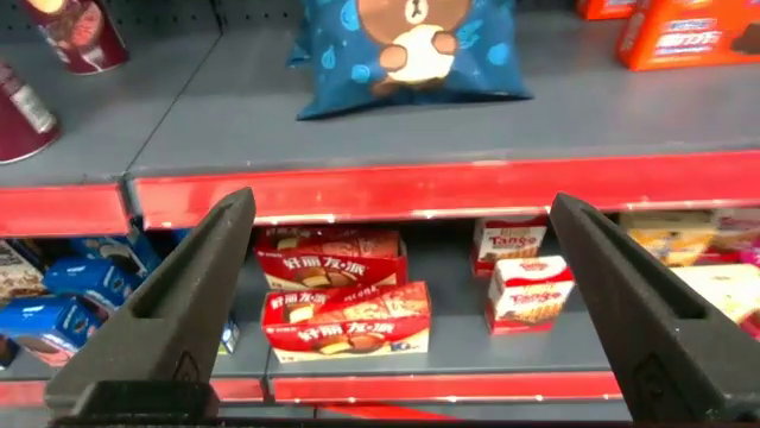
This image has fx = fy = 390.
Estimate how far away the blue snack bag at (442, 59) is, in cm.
31.8
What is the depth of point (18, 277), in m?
0.66
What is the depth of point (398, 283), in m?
0.61
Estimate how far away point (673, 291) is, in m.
0.08
